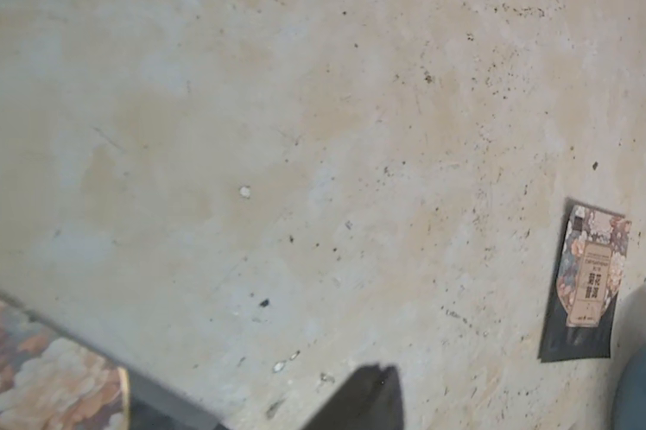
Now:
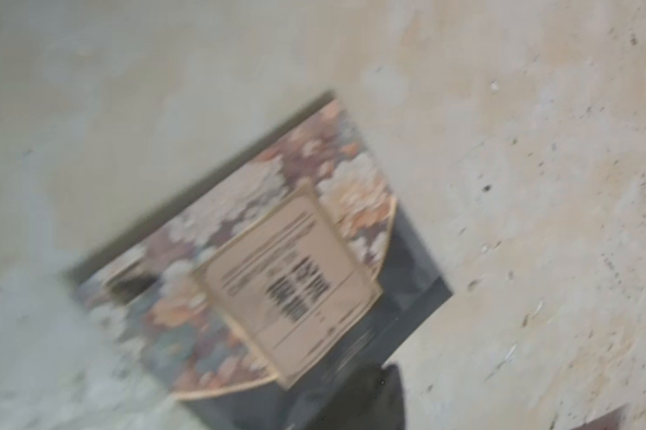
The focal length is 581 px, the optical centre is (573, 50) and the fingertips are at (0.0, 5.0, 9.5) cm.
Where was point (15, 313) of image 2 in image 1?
out of view
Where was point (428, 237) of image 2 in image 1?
[192, 387]
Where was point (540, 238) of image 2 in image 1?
[353, 325]
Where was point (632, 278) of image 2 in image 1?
[485, 315]
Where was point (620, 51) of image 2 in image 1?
[413, 94]
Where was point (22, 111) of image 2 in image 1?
out of view
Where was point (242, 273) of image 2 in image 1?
out of view
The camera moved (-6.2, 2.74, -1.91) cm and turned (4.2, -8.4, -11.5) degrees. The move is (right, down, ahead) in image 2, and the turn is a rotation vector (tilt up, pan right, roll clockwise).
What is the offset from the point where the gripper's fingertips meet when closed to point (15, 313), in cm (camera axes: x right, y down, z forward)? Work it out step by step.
Match in image 1: out of view, so can't triangulate
Estimated depth ≈ 14.0 cm
Right of the camera ≈ -13.5 cm
Down from the camera ≈ 5.9 cm
Offset = (right, down, depth) − fingertips = (-13.5, 5.9, 14.0) − (0.0, 5.0, 9.5) = (-13.5, 0.9, 4.5) cm
Would the fingertips close on that exact spot? no
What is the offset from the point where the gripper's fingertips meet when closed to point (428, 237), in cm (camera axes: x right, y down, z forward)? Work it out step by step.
Match in image 1: (192, 387)
Lens distortion: small
With the camera's turn undone = (192, 387) rotated by (-4.2, 8.4, 11.5) degrees = (233, 341)
Shift in x = 233 − 428 = -195 px
Pixels from centre = 233 − 573 = -340 px
Depth = (focal length × move right − pixels from centre × move ahead) ÷ shift = (581 × (-6.2) − (-340) × (-1.91)) ÷ (-195) = (-3602.2 − 649.4) ÷ (-195) = -4251.6 ÷ (-195) = 21.8 cm
Right of the camera ≈ -5.4 cm
Down from the camera ≈ 6.5 cm
Offset = (right, down, depth) − fingertips = (-5.4, 6.5, 21.8) − (0.0, 5.0, 9.5) = (-5.4, 1.5, 12.3) cm
Would the fingertips close on that exact spot? no
